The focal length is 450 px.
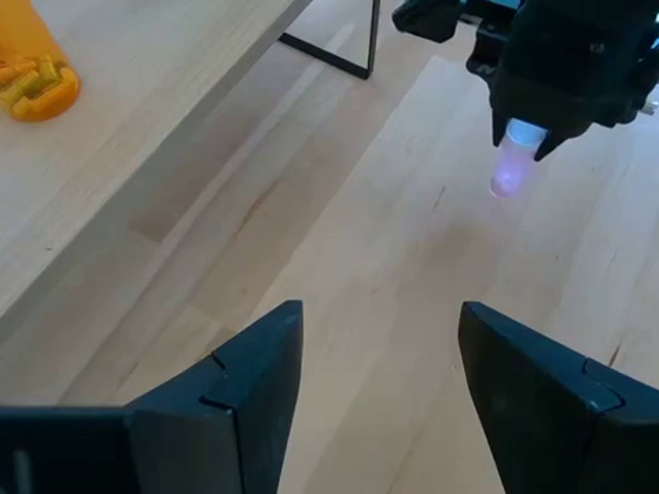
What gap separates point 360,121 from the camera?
1.310 ft

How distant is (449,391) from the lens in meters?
0.304

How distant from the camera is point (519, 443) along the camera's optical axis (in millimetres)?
75

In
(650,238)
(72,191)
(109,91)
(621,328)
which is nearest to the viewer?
(72,191)

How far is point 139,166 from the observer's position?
0.677 ft

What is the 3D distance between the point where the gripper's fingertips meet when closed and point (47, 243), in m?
0.158

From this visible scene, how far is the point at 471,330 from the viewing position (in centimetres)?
9.5

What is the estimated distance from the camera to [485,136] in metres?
0.391

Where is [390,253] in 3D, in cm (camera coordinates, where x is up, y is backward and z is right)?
(-0.5, -34.7, 4.8)

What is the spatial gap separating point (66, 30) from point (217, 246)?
0.553 feet

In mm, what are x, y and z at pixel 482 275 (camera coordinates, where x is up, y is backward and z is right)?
(-22, -338, 118)

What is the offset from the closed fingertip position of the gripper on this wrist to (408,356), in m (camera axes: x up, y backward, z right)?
(-0.057, -0.205, 0.043)

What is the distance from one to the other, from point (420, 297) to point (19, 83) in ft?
0.892

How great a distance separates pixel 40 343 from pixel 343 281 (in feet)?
0.736

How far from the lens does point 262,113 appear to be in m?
0.404

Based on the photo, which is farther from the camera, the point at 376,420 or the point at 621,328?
the point at 621,328

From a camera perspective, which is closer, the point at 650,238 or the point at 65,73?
the point at 65,73

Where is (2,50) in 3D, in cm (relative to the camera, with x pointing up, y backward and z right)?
(8.7, -19.7, -14.4)

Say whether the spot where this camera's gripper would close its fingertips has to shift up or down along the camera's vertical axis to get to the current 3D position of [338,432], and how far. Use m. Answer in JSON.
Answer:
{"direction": "down", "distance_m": 0.104}

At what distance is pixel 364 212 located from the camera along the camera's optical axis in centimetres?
36.2

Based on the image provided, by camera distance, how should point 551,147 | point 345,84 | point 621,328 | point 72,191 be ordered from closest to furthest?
point 72,191 < point 551,147 < point 621,328 < point 345,84

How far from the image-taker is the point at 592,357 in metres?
0.312

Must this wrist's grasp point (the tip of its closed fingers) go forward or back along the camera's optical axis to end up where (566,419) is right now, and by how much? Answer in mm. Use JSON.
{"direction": "back", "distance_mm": 47}

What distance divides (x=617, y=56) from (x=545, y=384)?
6.93 inches

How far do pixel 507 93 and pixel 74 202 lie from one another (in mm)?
202

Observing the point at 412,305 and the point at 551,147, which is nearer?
the point at 551,147

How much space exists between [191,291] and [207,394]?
0.940 ft
